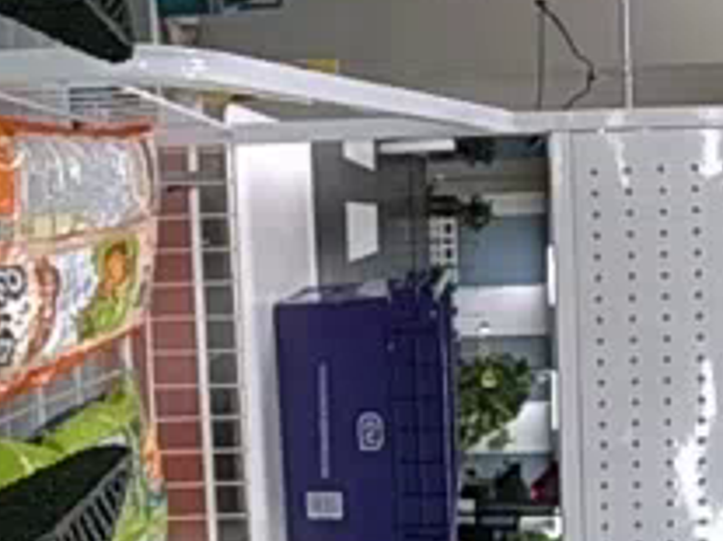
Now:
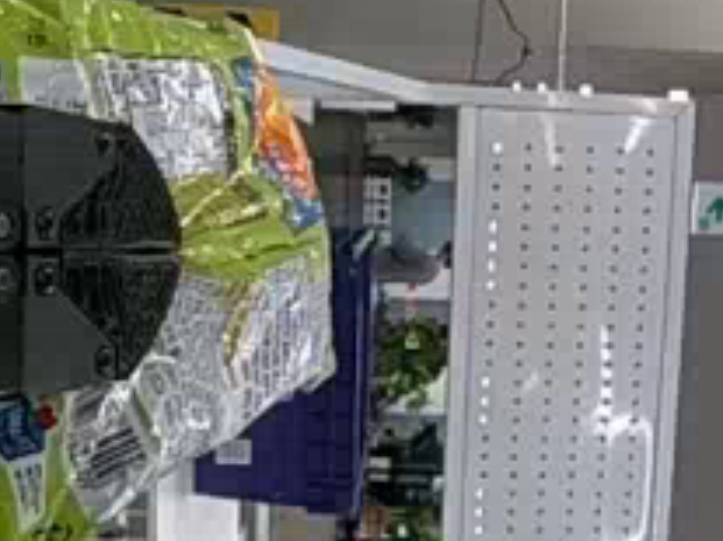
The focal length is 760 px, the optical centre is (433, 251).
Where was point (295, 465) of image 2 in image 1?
[388, 517]
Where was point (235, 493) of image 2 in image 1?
out of view
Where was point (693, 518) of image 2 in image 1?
out of view
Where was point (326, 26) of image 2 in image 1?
[387, 70]
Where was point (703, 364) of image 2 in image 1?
out of view
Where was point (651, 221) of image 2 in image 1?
out of view
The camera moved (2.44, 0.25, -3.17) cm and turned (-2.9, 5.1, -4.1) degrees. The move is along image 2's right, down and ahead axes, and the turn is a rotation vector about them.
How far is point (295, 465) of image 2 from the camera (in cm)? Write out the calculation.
Same point in image 1: (388, 517)
Lens distortion: small
Corrected for the turn = (388, 517) rotated by (2.9, -5.1, 4.1) degrees = (303, 471)
Disparity in x = 303 - 295 = 8 px, too small to triangulate
Depth ≈ 148.2 cm
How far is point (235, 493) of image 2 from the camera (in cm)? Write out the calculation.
Same point in image 1: out of view, so can't triangulate
Depth ≈ 149.5 cm
